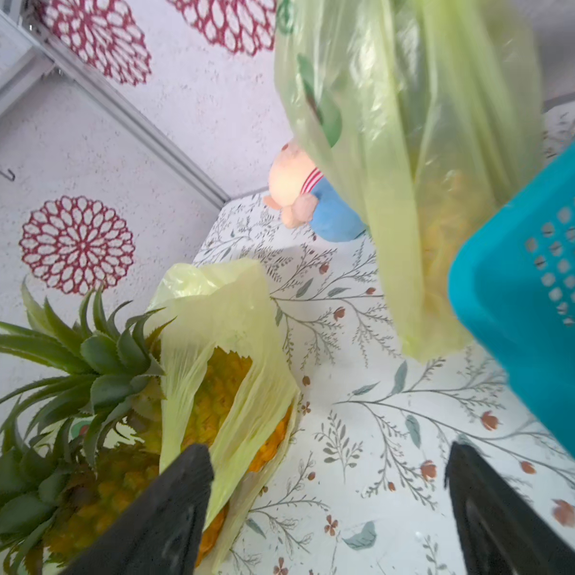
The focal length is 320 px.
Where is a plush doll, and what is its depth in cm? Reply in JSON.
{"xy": [309, 202], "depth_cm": 34.6}
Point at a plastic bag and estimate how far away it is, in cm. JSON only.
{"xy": [408, 82], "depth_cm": 15.6}
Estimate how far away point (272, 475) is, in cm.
30.3
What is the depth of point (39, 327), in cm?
21.3
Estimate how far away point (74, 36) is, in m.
0.528
